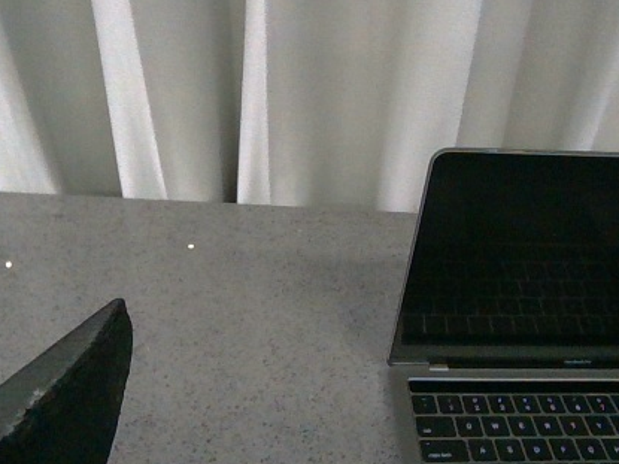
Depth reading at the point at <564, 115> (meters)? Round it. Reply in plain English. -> It's roughly 0.62 m from the lens.
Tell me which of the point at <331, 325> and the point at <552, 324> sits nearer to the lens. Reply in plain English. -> It looks like the point at <552, 324> is nearer.
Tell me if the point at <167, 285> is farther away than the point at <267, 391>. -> Yes.
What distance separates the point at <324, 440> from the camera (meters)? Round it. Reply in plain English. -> It's 0.42 m away.
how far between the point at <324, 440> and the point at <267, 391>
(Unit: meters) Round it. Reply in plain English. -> About 0.06 m.
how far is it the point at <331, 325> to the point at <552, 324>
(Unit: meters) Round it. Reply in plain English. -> Around 0.18 m, point to point.
